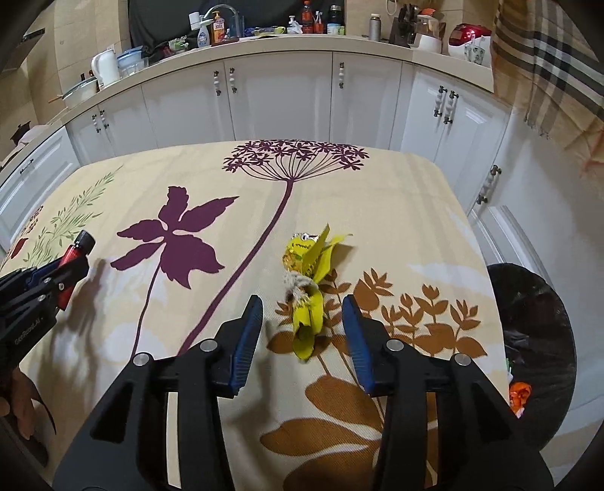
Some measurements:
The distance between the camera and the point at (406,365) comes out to 66 millimeters.
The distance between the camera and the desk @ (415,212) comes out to 188 millimeters.
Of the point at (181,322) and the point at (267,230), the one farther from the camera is the point at (267,230).
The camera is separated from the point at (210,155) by 271 millimeters.
